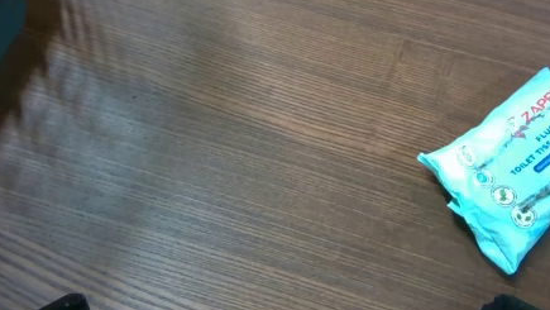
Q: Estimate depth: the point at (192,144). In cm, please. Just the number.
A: 27.9
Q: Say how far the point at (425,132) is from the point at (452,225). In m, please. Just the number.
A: 0.066
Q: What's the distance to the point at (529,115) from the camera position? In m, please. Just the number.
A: 0.248
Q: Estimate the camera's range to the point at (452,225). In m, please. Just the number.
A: 0.255
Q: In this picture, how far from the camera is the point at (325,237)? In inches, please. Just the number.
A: 10.0
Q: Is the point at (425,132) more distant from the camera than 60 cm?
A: no
